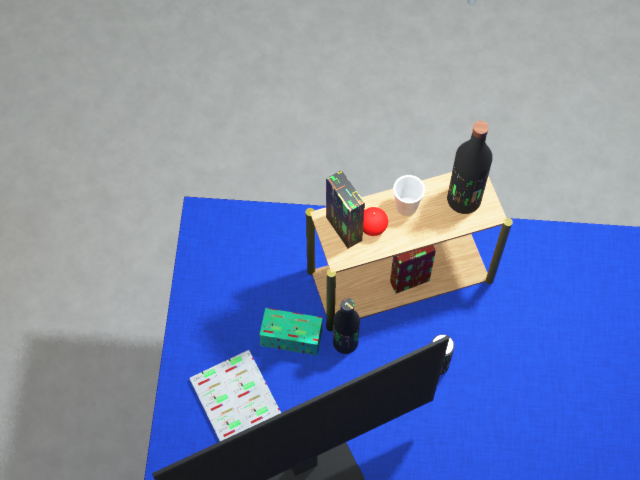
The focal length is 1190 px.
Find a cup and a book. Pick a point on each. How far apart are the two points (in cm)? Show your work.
Cup: at (408, 194), depth: about 260.0 cm
Book: at (234, 395), depth: about 273.4 cm
Difference in the image plane: about 60.0 cm
Depth difference = 273.4 - 260.0 = 13.4 cm
Total distance = sqrt(difference in the image plane^2 + depth difference^2) = sqrt(60.0^2 + 13.4^2) = 61.5 cm
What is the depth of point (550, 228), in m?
2.934
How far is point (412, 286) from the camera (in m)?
2.849
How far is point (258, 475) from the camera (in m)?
2.469
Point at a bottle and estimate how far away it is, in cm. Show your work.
Location: (470, 171)
Edge pixels: (454, 163), (489, 171)
Span in pixels = sqrt((489 - 454)^2 + (171 - 163)^2) = 36 px
Physical span: about 7.4 cm
Depth = focal length * physical span / span in pixels = 1190 * 7.4 / 36 = 244.6 cm
